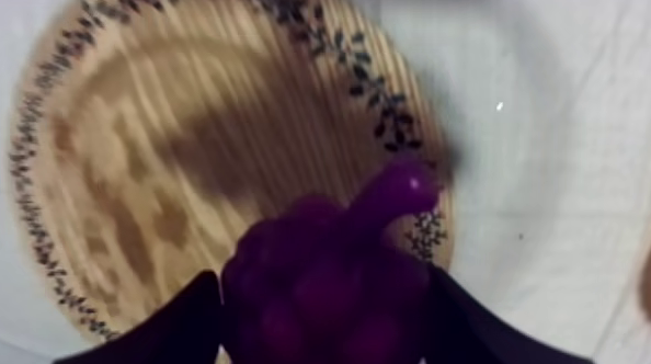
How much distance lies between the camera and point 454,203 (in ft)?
0.751

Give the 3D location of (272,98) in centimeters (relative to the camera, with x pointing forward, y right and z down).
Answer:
(21.7, -2.8, -4.3)

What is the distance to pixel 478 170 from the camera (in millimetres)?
222

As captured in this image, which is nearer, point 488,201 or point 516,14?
point 516,14

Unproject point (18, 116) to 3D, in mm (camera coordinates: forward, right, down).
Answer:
(237, -213, -46)

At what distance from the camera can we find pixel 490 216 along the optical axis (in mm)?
229

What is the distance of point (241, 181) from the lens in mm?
237

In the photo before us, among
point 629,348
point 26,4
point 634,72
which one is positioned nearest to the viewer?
point 634,72

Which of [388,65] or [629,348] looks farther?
[629,348]

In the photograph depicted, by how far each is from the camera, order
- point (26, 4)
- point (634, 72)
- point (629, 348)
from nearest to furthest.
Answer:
point (634, 72) < point (26, 4) < point (629, 348)

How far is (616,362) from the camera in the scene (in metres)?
0.251

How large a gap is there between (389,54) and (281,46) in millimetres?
54

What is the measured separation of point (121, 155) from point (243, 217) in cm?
8.8

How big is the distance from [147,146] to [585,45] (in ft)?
0.844

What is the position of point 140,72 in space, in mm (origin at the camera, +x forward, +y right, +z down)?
(222, -106, -63)

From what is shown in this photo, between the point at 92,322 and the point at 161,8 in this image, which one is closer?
the point at 161,8

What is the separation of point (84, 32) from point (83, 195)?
10.8 cm

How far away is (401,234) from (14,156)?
0.269m

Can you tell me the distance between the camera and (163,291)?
27.0cm

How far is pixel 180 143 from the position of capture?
0.235m

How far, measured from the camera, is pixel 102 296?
10.88 inches

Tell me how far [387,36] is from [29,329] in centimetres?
38.6

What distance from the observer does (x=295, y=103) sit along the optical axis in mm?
216
